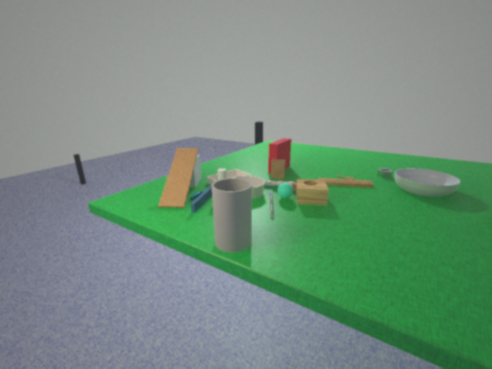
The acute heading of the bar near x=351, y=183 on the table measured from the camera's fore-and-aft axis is 78 degrees.
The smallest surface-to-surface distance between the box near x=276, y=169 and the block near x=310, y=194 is 4.6 inches.
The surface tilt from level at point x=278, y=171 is 90 degrees.
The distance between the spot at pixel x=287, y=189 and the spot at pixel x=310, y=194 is 2.2 inches.
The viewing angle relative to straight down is 70 degrees.
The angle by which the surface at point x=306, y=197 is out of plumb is 0 degrees.
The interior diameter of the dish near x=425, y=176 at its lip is 5.7 inches.
